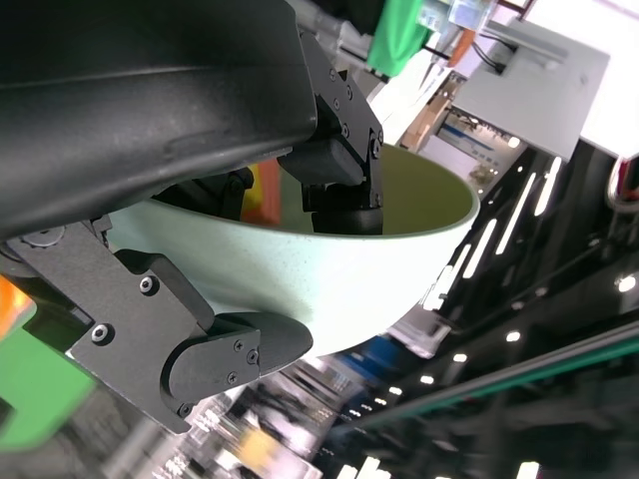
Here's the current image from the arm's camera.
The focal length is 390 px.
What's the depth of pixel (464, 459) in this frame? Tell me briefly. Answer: Pixel (464, 459) appears at a camera distance of 4.856 m.
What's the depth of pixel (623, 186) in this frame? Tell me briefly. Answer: Pixel (623, 186) appears at a camera distance of 4.632 m.
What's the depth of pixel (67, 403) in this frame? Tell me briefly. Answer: Pixel (67, 403) appears at a camera distance of 0.564 m.
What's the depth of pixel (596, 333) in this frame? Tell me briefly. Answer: Pixel (596, 333) appears at a camera distance of 3.828 m.
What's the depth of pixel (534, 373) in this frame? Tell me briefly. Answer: Pixel (534, 373) appears at a camera distance of 4.184 m.
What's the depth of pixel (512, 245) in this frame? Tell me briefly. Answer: Pixel (512, 245) appears at a camera distance of 5.864 m.
